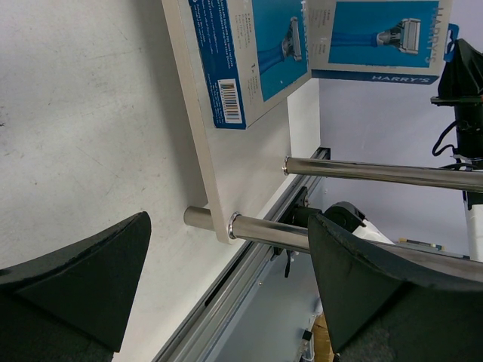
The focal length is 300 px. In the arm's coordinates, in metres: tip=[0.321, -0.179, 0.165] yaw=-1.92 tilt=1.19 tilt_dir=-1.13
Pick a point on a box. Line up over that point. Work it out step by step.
Box: at (252, 41)
Going straight down, the gripper lands at: (63, 189)
Error right in the image ≈ 0.112 m
Error up in the image ≈ 0.121 m
Image right, in the arm's axes = (cos(yaw), sin(yaw)) = (cos(-1.92), sin(-1.92)) = (-0.342, -0.940)
Image up, in the arm's axes = (-sin(yaw), cos(yaw)) = (0.940, -0.342)
Move = error right × image right + error up × image up = 0.112 × (-0.342, -0.940) + 0.121 × (0.940, -0.342) = (0.075, -0.147) m
Target = tip + move = (0.321, -0.179) + (0.075, -0.147) = (0.396, -0.326) m
Distance to move = √(0.075² + (-0.147)²) = 0.165 m
Lined up before moving (within 0.02 m)? 0.165 ≥ 0.02, so no
